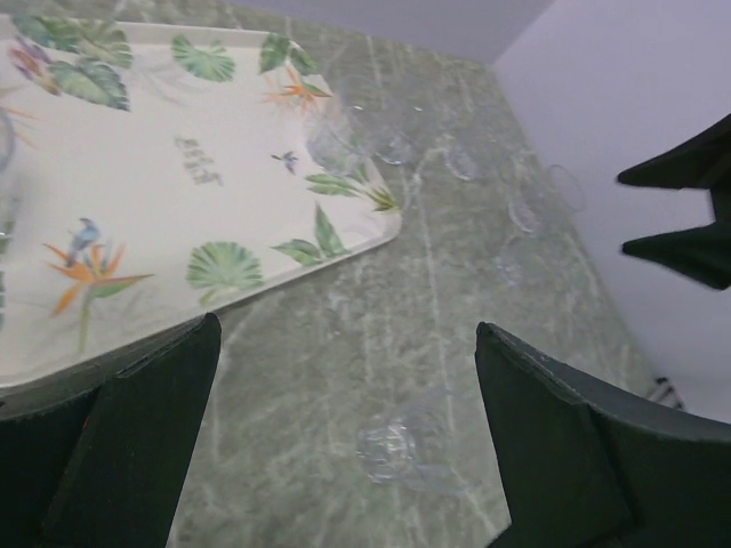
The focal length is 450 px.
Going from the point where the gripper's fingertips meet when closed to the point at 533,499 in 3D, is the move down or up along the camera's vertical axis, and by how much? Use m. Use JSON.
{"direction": "down", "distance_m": 0.031}

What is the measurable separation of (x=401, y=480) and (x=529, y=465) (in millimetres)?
364

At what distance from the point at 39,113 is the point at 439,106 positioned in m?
0.565

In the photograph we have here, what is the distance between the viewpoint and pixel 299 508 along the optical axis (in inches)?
14.50

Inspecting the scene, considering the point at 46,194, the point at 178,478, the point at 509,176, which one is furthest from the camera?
the point at 509,176

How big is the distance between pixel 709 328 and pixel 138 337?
0.847 metres

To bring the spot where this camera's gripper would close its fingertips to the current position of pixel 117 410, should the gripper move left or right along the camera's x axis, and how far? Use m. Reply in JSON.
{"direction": "left", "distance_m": 0.044}

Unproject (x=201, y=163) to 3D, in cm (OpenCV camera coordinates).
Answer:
(-16.0, -11.2, 44.0)

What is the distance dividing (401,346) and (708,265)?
28.6cm

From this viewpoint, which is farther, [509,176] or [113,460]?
[509,176]

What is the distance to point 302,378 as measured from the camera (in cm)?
41.6

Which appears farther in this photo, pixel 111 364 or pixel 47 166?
pixel 47 166

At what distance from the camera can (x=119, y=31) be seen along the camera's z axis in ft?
1.455

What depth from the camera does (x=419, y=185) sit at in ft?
2.068

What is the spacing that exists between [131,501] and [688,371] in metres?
0.923

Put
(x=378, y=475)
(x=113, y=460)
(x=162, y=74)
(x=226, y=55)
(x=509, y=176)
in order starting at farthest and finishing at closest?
(x=509, y=176)
(x=226, y=55)
(x=162, y=74)
(x=378, y=475)
(x=113, y=460)

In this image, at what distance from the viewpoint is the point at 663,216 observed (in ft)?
2.479

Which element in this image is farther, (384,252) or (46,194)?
(384,252)

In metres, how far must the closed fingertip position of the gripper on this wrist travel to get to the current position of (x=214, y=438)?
0.259

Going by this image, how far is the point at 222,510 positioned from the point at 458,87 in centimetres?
76.0

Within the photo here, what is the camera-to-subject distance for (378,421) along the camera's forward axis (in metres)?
0.442

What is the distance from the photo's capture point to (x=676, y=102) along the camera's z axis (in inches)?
28.17

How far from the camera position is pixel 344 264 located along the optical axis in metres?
0.499

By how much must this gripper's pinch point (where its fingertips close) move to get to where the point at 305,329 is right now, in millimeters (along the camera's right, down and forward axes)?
(-51, 34, 290)

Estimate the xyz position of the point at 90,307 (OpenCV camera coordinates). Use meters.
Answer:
(-0.208, 0.023, 0.338)

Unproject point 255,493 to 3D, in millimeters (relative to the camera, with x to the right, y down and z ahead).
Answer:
(-87, 173, 355)

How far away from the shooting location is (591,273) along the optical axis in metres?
0.804
